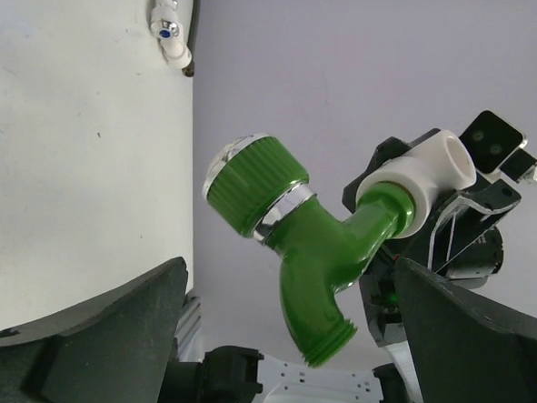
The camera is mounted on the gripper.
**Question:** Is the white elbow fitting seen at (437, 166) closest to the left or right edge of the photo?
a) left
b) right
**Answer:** b

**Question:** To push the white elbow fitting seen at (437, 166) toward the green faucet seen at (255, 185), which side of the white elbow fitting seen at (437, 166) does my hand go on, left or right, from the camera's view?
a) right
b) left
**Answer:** a

